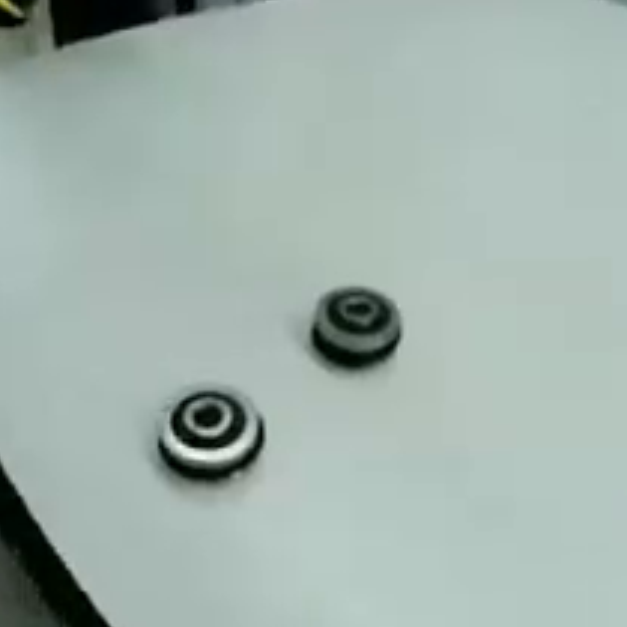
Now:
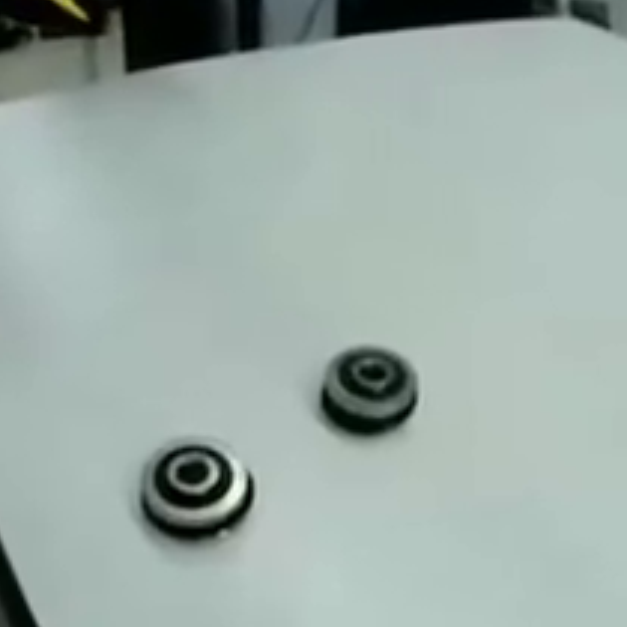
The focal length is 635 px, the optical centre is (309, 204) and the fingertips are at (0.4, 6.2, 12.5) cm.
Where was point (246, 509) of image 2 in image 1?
[258, 450]
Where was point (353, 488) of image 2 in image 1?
[351, 425]
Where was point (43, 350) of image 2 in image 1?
[36, 312]
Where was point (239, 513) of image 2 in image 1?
[252, 455]
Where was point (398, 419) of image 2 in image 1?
[385, 352]
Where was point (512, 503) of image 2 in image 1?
[501, 434]
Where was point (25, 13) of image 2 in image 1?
out of view
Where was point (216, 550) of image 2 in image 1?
[233, 491]
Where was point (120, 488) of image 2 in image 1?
[138, 435]
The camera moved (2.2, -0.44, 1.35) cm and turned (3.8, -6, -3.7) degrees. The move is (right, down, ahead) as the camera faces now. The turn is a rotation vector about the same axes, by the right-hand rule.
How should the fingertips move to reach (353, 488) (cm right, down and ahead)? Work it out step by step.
In image 1: (351, 425)
Lens distortion: significant, but it mostly cancels in the depth
With the camera's turn undone = (351, 425) rotated by (-3.8, 6, 3.7) degrees = (404, 481)
Disparity in x = 404 - 353 = 51 px
Pixels from centre = 404 - 309 = 95 px
Depth = (focal length · move right - pixels from centre · move ahead) / disparity = (635 · 2.2 - 95 · 1.35) / 51 = (1397 - 128.25) / 51 = 1268.75 / 51 = 24.9 cm
Right of the camera ≈ 1.9 cm
Down from the camera ≈ 12.0 cm
Offset = (right, down, depth) - fingertips = (1.9, 12.0, 24.9) - (0.4, 6.2, 12.5) = (1.5, 5.8, 12.4) cm
Would the fingertips close on that exact spot? no
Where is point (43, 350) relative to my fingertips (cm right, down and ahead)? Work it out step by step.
In image 1: (36, 312)
Lens distortion: significant, but it mostly cancels in the depth
With the camera's turn undone = (36, 312) rotated by (-3.8, 6, 3.7) degrees = (101, 335)
Disparity in x = 101 - 43 = 58 px
Pixels from centre = 101 - 309 = -208 px
Depth = (focal length · move right - pixels from centre · move ahead) / disparity = (635 · 2.2 - (-208) · 1.35) / 58 = (1397 - (-280.8)) / 58 = 1677.8 / 58 = 28.9 cm
Right of the camera ≈ -13.2 cm
Down from the camera ≈ 7.3 cm
Offset = (right, down, depth) - fingertips = (-13.2, 7.3, 28.9) - (0.4, 6.2, 12.5) = (-13.6, 1.1, 16.4) cm
Would the fingertips close on that exact spot? no
